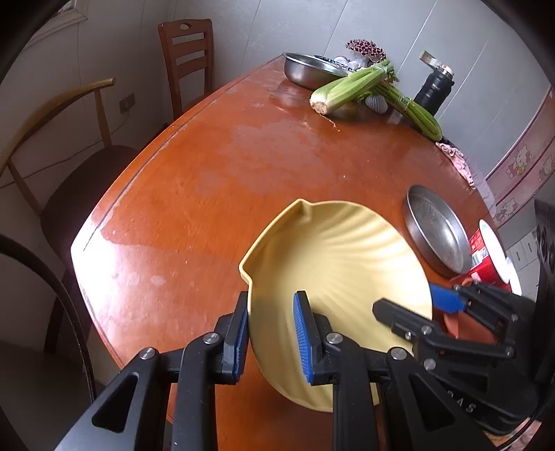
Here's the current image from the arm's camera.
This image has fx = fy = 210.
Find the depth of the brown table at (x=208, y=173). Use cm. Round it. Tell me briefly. Approximately 18 cm.
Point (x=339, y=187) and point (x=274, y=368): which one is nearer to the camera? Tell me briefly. Point (x=274, y=368), by the look of it.
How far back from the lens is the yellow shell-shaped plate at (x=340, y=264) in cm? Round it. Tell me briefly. Somewhere near 16 cm.
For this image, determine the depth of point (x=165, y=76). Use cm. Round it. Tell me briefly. About 84 cm from the camera.
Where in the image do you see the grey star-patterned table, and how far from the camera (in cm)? This photo doesn't show any grey star-patterned table.
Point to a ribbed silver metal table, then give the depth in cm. I can't tell, because I don't see any ribbed silver metal table.
